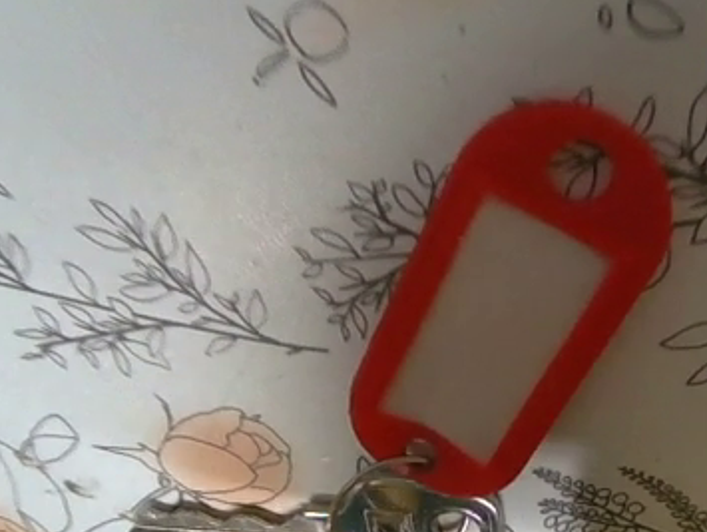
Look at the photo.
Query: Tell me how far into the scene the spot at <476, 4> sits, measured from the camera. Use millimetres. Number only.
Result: 69
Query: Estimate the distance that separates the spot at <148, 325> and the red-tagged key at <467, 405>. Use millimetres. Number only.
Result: 39
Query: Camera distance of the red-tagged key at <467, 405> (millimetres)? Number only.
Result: 87
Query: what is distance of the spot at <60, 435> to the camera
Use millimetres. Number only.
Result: 111
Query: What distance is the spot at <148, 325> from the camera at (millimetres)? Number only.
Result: 97
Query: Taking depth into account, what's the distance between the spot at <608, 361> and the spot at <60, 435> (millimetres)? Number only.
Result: 74
